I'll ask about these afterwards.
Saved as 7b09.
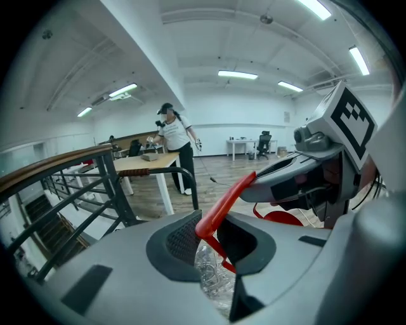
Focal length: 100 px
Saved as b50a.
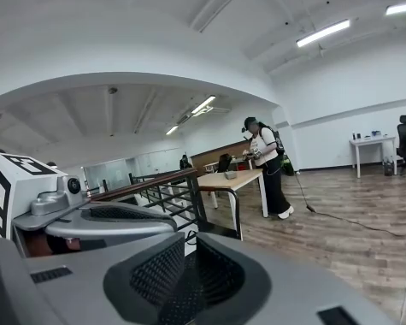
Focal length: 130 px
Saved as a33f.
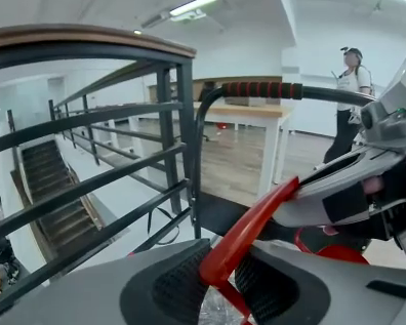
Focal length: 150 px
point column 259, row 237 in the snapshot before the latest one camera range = 141 cm
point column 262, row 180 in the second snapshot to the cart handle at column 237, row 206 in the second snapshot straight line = 112 cm
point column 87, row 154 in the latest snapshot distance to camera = 222 cm
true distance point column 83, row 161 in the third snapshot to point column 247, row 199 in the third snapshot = 241 cm
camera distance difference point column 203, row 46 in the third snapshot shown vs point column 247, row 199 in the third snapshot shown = 285 cm
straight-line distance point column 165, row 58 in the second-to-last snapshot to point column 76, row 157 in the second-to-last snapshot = 658 cm
